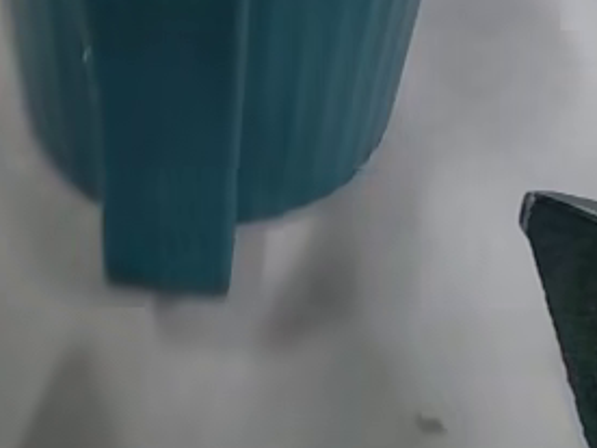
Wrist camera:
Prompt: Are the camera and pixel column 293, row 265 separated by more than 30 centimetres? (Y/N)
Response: N.

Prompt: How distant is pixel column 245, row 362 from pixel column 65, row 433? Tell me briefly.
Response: roughly 2.8 centimetres

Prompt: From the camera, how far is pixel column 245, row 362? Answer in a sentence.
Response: It's about 12.8 centimetres away.

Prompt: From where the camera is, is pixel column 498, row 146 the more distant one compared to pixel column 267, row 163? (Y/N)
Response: Y.

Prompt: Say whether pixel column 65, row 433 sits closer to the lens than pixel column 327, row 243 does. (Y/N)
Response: Y.

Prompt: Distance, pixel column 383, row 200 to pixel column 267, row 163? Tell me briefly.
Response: About 2.5 centimetres.

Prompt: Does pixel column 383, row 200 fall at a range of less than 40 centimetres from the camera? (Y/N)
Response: Y.

